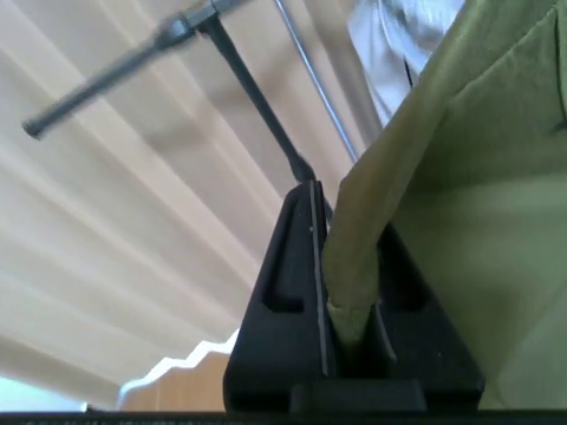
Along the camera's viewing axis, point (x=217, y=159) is 97.0 centimeters out.
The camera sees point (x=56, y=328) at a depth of 131.8 centimeters.
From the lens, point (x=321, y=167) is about 103.5 centimeters away.
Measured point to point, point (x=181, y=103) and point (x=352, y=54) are 38.2 centimeters apart.
